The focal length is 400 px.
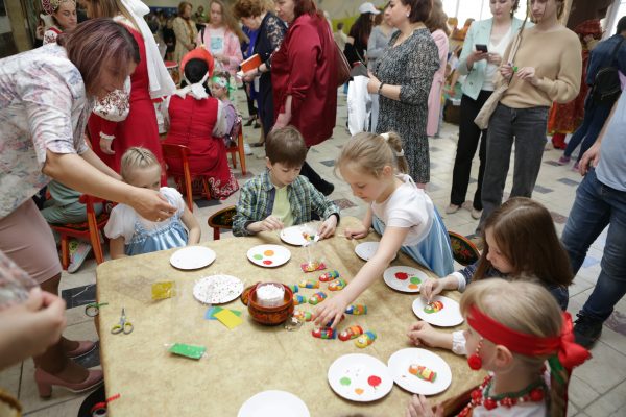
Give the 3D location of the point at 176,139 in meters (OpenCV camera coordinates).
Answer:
(-1.29, -0.66, 3.78)

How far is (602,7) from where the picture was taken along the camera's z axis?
6289mm

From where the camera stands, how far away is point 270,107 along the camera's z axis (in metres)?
3.64

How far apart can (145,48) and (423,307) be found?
2.13 metres

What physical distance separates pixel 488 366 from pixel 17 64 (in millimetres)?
1608

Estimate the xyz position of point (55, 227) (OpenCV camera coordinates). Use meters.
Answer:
(-1.79, 0.13, 2.77)

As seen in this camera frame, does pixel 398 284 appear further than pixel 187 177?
No

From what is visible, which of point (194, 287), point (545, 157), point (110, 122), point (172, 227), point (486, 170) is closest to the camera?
point (194, 287)

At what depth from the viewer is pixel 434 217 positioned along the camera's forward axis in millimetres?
1725

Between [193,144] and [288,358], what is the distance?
3.02 meters

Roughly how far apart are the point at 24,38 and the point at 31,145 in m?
5.18

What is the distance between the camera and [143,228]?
2.01 metres

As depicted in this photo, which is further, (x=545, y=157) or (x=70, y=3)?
(x=545, y=157)

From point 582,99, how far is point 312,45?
4.86 metres

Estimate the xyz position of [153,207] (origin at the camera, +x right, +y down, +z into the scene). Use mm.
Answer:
(-562, -2, 1408)

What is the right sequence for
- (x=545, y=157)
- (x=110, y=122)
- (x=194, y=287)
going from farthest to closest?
(x=545, y=157) → (x=110, y=122) → (x=194, y=287)

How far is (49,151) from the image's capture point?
1.22m

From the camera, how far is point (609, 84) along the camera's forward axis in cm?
420

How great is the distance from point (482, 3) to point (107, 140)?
9796 millimetres

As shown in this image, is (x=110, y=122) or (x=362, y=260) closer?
(x=362, y=260)

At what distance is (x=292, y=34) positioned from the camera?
276 centimetres

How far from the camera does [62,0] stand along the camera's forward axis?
3.04 metres

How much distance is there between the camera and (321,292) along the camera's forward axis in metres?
1.42
